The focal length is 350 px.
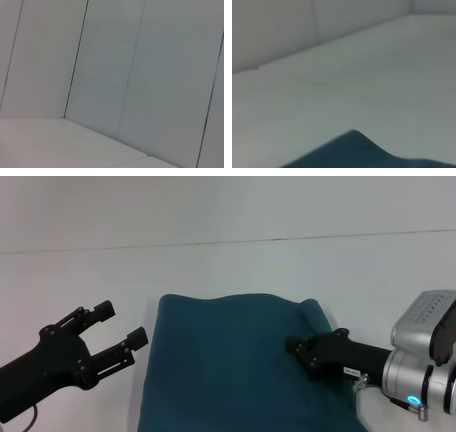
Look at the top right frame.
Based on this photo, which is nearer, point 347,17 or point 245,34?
point 245,34

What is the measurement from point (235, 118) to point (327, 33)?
0.509m

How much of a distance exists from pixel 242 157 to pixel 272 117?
0.121 meters

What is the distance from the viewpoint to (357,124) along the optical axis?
0.467 meters

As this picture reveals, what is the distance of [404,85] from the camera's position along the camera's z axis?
587 millimetres

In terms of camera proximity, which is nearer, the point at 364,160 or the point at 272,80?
the point at 364,160

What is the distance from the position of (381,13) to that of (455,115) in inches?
28.82

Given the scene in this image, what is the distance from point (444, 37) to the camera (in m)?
0.860

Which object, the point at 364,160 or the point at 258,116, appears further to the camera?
the point at 258,116

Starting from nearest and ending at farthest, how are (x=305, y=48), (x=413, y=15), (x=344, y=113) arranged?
(x=344, y=113) < (x=305, y=48) < (x=413, y=15)

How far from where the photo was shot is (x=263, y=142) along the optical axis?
459mm

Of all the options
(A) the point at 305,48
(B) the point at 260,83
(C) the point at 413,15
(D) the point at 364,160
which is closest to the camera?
(D) the point at 364,160

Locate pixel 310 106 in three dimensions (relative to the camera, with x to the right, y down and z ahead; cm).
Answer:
(-5.2, 3.6, 56.0)

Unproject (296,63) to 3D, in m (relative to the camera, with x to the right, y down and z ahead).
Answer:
(-0.111, -0.047, 0.832)

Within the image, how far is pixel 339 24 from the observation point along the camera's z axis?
3.404 feet

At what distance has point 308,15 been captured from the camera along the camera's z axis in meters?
0.965

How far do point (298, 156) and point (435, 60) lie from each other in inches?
15.20

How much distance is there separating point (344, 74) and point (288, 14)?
1.030 ft

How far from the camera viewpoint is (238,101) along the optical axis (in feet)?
2.085

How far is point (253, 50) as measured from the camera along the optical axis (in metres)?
0.879

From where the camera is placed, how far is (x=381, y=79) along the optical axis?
0.630 meters

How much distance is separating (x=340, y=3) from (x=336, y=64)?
31.8 centimetres

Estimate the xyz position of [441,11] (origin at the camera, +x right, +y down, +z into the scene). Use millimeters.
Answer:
(303, -225, 1126)
